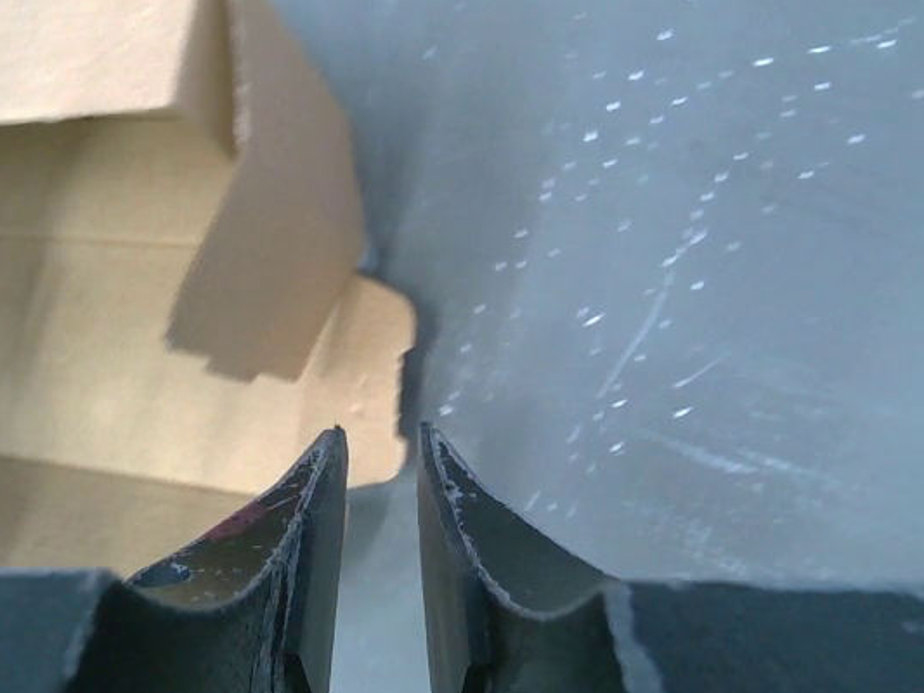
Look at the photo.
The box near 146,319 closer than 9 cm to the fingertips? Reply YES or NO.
NO
